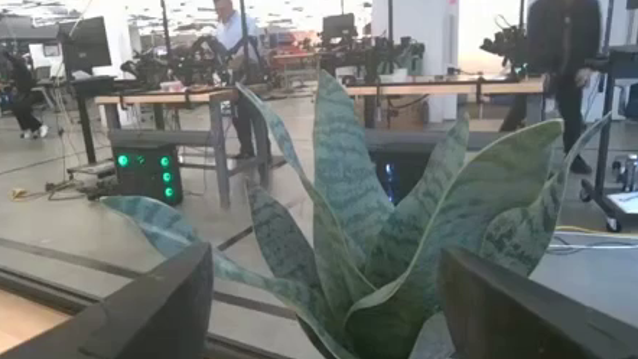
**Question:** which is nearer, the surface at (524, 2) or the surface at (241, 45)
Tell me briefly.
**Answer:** That's the surface at (524, 2).

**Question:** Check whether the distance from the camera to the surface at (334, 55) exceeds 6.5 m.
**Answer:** no

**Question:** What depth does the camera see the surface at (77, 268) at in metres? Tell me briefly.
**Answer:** About 2.50 m.

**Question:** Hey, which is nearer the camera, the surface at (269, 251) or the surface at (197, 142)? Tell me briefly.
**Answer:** The surface at (269, 251), I think.

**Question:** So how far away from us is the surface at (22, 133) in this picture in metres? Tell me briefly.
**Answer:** 5.16 m or so.

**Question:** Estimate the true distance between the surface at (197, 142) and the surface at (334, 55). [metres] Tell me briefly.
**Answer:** 1.18 m

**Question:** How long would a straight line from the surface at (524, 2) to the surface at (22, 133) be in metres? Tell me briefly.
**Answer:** About 5.16 m apart.

